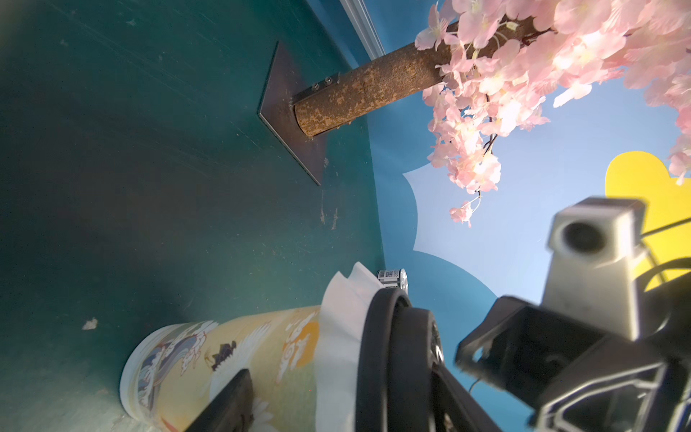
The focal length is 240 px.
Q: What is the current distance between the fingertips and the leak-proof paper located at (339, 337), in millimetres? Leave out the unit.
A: 21
